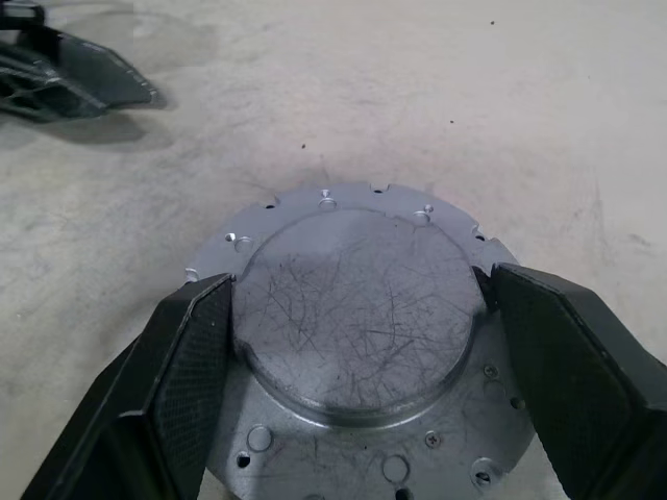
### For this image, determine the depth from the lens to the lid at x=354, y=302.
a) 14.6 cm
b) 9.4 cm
b)

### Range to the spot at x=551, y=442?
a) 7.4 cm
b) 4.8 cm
a)

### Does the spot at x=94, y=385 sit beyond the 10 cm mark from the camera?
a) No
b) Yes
a)

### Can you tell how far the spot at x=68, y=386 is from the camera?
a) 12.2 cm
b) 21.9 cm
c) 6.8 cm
a)

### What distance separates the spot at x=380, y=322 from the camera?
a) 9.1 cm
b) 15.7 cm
a)

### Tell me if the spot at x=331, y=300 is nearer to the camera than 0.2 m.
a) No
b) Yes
b)

